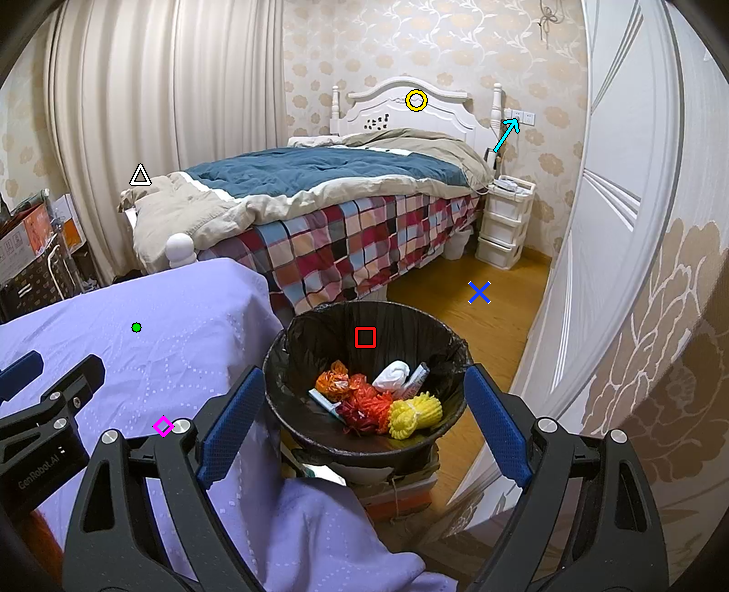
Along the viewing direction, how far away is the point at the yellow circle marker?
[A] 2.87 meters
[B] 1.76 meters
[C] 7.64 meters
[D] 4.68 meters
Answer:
[B] 1.76 meters
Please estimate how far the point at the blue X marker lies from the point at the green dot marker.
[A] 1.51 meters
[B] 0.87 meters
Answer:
[A] 1.51 meters
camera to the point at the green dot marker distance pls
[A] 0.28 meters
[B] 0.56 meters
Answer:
[A] 0.28 meters
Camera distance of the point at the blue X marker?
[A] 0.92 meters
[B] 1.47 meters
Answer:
[B] 1.47 meters
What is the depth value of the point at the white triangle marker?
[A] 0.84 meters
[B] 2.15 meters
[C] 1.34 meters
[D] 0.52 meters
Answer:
[C] 1.34 meters
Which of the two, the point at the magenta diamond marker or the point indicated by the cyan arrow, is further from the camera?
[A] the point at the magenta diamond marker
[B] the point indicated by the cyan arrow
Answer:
[B] the point indicated by the cyan arrow
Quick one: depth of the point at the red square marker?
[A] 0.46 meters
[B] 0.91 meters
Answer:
[A] 0.46 meters
